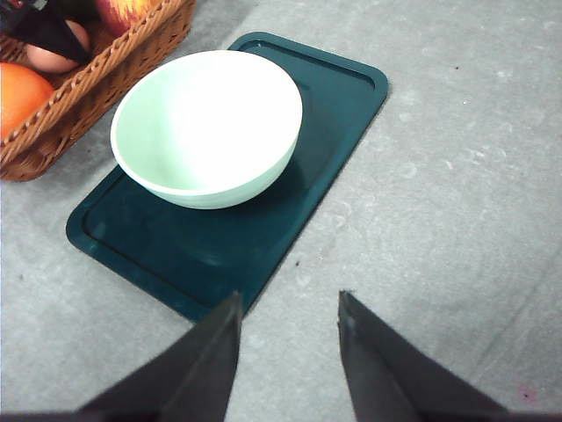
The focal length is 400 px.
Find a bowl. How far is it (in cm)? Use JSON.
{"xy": [205, 129], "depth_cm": 32.9}
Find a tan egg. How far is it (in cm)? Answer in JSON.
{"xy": [46, 61], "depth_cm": 36.6}
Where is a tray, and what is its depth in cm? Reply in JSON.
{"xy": [188, 257], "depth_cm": 29.0}
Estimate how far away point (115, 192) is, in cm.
32.4
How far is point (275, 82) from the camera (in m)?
0.299
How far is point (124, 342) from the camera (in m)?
0.266
